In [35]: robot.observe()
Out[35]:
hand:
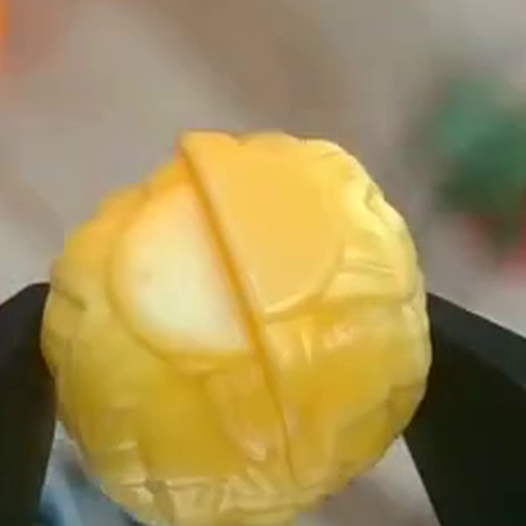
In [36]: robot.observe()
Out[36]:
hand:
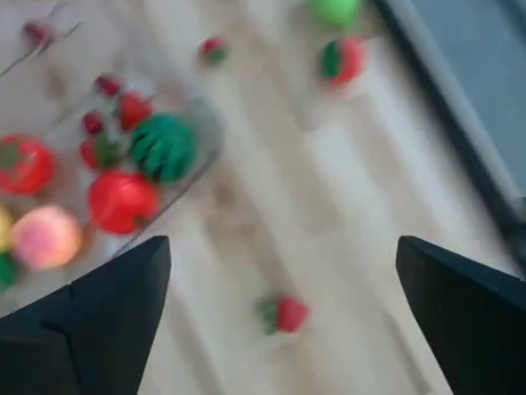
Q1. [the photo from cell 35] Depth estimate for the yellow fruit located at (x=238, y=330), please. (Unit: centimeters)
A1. 7.8 centimetres

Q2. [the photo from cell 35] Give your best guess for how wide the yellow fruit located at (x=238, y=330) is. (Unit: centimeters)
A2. 4.6 centimetres

